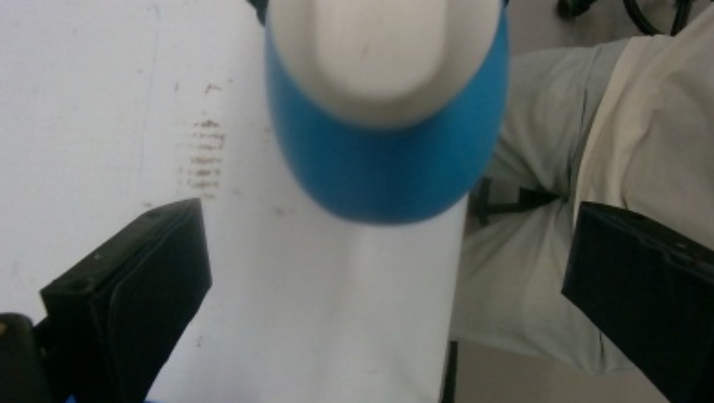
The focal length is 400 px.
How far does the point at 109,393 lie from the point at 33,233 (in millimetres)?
405

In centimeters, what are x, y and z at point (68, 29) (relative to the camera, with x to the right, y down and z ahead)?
(-27.5, -16.3, 36.5)

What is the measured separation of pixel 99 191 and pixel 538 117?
473mm

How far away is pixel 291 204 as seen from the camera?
355 millimetres

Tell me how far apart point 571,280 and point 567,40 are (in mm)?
1212

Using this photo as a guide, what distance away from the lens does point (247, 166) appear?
1.171 ft

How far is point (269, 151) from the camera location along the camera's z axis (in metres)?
0.356

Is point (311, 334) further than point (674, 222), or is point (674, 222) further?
point (674, 222)

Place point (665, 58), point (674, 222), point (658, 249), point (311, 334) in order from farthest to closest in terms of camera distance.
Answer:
point (665, 58)
point (674, 222)
point (311, 334)
point (658, 249)

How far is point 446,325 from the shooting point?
34.8 centimetres

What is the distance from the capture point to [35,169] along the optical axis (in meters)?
0.366

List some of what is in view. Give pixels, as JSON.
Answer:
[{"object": "cap", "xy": [380, 39]}]

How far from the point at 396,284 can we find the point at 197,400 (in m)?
0.213

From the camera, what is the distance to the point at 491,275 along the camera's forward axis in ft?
1.571

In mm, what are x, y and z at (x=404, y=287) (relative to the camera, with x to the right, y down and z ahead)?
(42, 76, 350)

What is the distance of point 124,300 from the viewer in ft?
0.209

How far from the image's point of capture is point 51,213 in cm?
36.5
